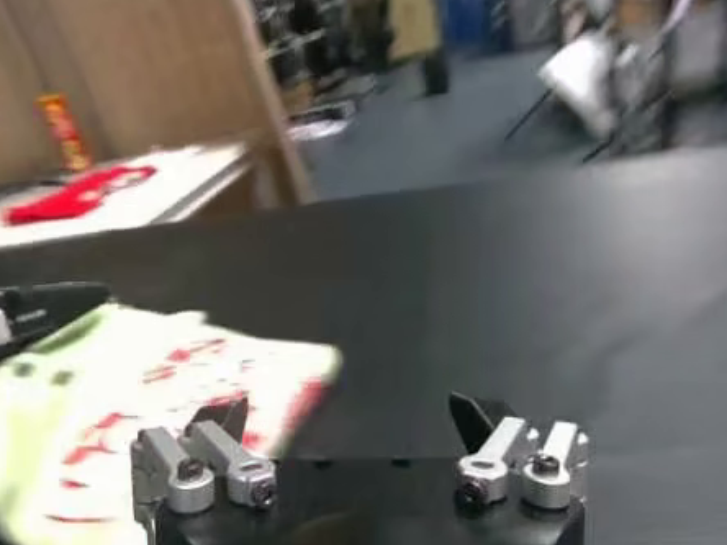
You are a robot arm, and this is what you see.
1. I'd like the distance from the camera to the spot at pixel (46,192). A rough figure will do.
126 centimeters.
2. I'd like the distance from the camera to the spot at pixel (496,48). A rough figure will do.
628 centimeters.
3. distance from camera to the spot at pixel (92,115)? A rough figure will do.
154 centimeters.
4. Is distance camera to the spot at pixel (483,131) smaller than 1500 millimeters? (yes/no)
No.
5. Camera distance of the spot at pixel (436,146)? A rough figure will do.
361 centimeters.
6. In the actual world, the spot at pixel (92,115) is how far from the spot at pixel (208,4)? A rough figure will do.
49 centimeters.
